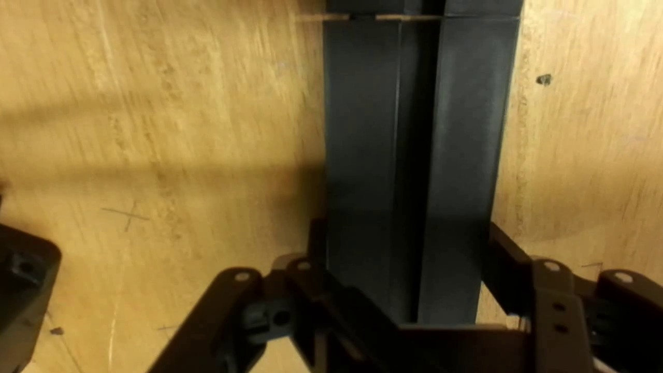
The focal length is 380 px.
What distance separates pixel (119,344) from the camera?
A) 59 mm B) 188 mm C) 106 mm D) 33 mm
B)

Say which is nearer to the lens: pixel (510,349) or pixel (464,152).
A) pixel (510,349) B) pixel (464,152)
A)

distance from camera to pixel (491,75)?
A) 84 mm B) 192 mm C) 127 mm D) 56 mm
C)

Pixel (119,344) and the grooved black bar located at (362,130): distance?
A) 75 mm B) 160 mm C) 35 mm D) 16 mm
B)

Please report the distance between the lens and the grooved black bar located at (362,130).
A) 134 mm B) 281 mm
A)

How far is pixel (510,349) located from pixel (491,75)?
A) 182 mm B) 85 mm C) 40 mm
B)

